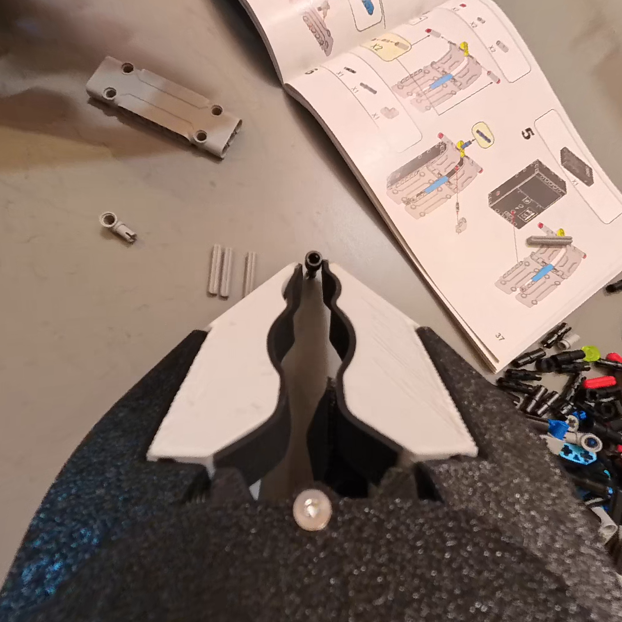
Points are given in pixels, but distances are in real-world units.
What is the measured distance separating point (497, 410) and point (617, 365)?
0.477ft

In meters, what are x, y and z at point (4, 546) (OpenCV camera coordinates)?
(-0.119, 0.091, 0.136)

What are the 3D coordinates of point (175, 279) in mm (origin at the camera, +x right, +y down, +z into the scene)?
(-63, -16, 157)

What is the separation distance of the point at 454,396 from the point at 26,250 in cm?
18.5

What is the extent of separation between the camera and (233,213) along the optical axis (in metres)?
0.164

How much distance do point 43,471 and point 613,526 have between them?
0.793ft

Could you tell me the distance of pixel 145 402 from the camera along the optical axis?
75mm

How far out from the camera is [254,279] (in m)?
0.159

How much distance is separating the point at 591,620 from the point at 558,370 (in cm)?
15.4

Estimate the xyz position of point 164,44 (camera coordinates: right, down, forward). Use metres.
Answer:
(-0.078, -0.144, 0.173)

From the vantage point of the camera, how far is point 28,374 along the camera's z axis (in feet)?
0.476

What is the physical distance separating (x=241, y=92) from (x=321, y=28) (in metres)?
0.054

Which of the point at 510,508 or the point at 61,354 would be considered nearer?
the point at 510,508

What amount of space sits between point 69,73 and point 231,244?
122mm

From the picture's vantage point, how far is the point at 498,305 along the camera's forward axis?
165mm

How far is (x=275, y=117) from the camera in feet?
0.568

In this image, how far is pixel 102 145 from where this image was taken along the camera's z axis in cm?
16.2

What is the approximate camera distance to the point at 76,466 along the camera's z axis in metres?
0.063

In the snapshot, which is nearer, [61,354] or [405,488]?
[405,488]

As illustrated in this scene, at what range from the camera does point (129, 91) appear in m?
0.160
